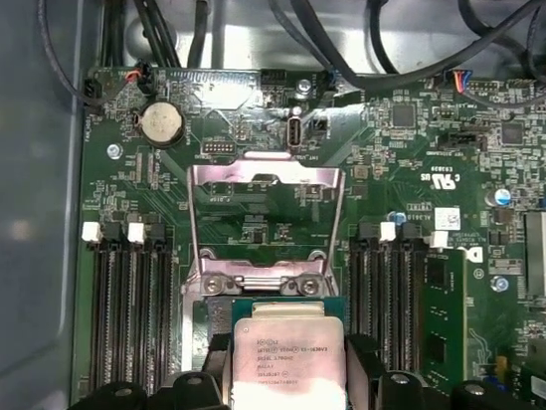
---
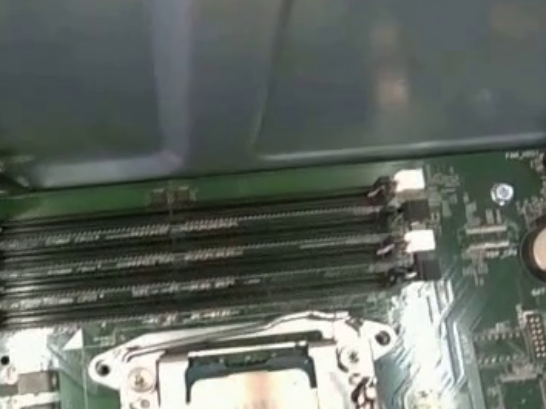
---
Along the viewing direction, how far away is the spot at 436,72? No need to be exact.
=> 0.17 meters
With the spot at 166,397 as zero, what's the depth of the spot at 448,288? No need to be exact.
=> 0.03 meters
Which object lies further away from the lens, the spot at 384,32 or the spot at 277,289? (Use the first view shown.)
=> the spot at 384,32
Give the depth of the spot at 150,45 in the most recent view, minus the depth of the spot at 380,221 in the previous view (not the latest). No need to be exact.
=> -0.06 meters
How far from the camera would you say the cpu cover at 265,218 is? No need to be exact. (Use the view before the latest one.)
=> 0.20 meters
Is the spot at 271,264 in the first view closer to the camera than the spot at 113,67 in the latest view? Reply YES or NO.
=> NO
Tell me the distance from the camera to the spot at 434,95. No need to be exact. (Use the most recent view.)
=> 0.18 meters
